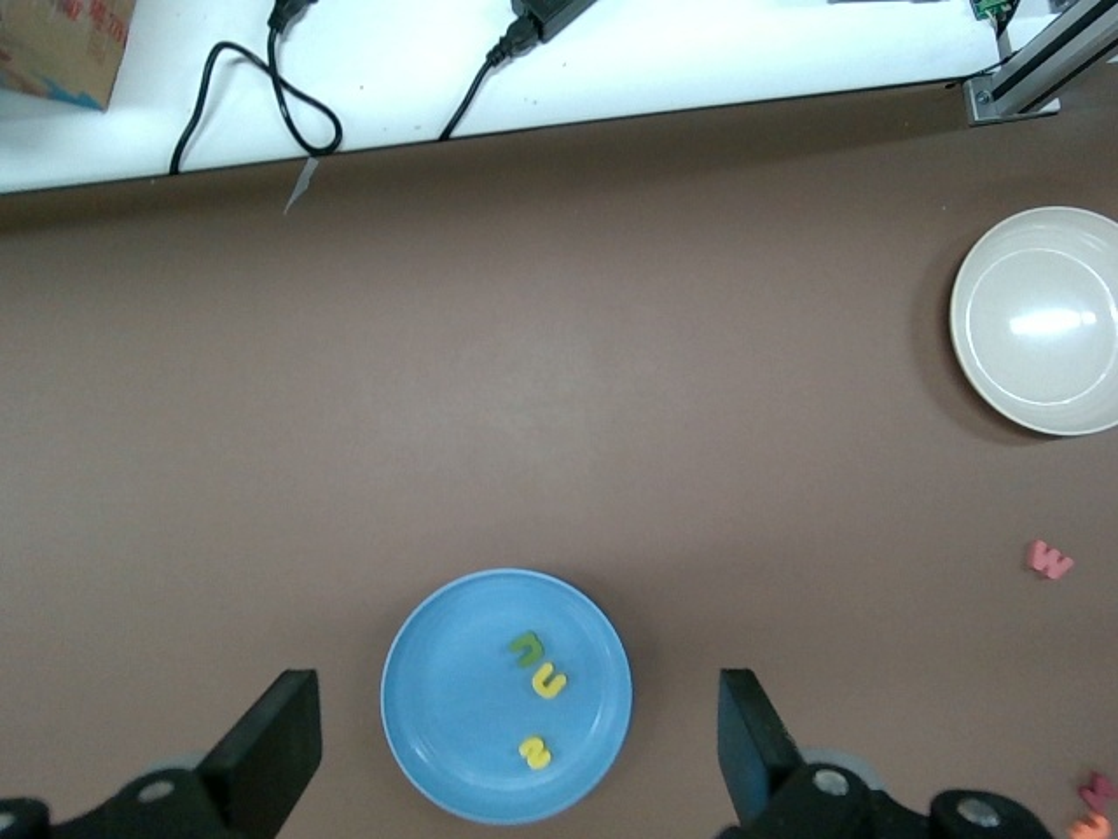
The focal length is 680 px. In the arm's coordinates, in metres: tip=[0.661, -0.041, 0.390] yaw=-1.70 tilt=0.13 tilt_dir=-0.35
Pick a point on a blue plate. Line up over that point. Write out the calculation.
Blue plate: at (460, 700)
Spot straight below the gripper: (539, 522)
Gap right in the picture ≈ -0.067 m
Gap up in the picture ≈ -0.141 m
Picture right, in the arm's axes = (cos(yaw), sin(yaw)) = (cos(-1.70), sin(-1.70)) = (-0.129, -0.992)
Picture up, in the arm's axes = (-sin(yaw), cos(yaw)) = (0.992, -0.129)
Move = gap right * picture right + gap up * picture up = -0.067 * (-0.129, -0.992) + (-0.141) * (0.992, -0.129) = (-0.131, 0.085) m
New position = tip + move = (0.661, -0.041) + (-0.131, 0.085) = (0.530, 0.044) m
Length of the move = sqrt((-0.131)^2 + 0.085^2) = 0.156 m
Lined up before the move (within 0.02 m)? 0.156 >= 0.02, so no
